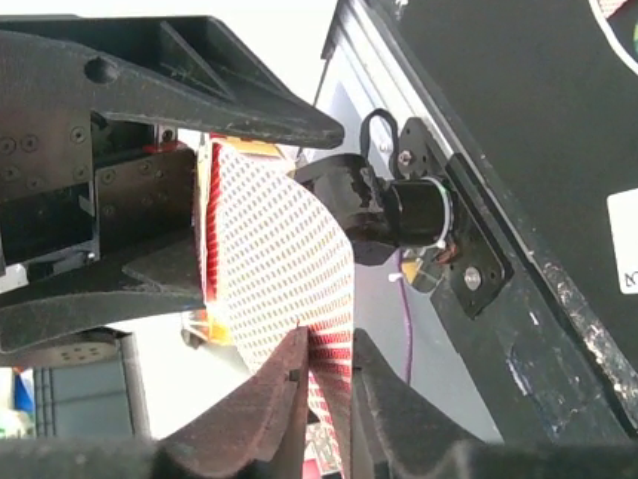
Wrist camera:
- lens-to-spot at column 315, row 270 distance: 0.143 m.
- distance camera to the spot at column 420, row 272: 0.582 m.
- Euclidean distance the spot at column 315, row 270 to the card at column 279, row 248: 0.019 m.
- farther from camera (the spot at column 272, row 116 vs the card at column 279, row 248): The spot at column 272, row 116.
